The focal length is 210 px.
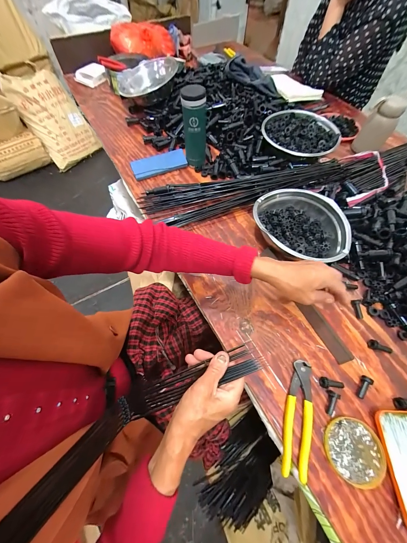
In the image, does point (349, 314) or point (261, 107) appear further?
point (261, 107)

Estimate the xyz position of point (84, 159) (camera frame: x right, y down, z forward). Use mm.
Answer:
(-1194, -1125, 2112)

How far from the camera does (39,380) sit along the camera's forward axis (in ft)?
0.64

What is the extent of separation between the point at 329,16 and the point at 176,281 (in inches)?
42.66

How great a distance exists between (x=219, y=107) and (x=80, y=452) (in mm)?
897

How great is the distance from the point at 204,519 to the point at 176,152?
1.34 metres

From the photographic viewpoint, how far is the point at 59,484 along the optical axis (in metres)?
0.19

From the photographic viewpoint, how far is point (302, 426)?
34.3 centimetres

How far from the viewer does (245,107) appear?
690mm

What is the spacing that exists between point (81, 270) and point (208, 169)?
1.582 feet

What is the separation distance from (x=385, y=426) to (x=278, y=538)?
82.5 cm

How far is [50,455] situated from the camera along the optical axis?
19.2 centimetres

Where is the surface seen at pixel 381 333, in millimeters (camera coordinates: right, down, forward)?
(352, 122, 416)

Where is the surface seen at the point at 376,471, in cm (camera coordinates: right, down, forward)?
(25.9, 29.9, 31.5)

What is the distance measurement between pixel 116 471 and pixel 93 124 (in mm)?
1066

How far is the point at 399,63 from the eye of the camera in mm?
1163

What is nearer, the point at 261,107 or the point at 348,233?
the point at 348,233

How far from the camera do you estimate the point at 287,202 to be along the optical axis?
53.5cm

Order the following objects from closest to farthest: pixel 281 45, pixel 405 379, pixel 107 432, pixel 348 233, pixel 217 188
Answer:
pixel 107 432
pixel 405 379
pixel 348 233
pixel 217 188
pixel 281 45

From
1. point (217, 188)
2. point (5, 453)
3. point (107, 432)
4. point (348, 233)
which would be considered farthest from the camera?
point (217, 188)

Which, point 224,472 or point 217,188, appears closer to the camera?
point 217,188

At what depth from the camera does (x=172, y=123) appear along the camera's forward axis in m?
0.75

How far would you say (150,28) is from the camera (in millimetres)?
1072
